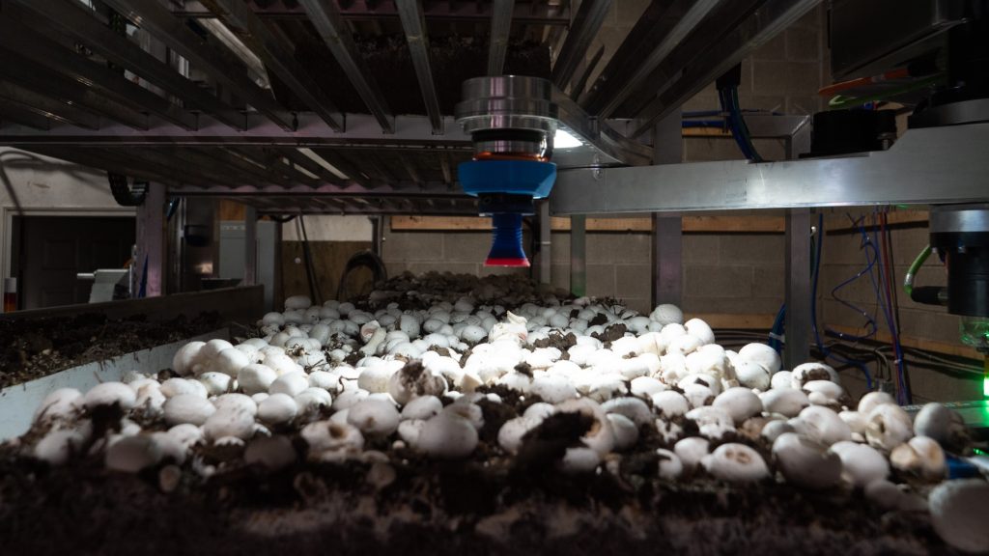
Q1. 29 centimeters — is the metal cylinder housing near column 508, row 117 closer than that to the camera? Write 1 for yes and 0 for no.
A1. 0

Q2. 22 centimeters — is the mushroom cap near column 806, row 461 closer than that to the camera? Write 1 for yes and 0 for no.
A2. 0

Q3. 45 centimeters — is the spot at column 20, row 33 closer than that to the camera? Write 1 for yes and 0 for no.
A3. 0

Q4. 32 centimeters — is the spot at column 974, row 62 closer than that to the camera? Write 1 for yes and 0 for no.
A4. 0

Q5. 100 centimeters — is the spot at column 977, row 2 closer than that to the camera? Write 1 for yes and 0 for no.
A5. 1

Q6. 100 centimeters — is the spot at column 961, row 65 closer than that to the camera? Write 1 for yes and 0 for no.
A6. 1

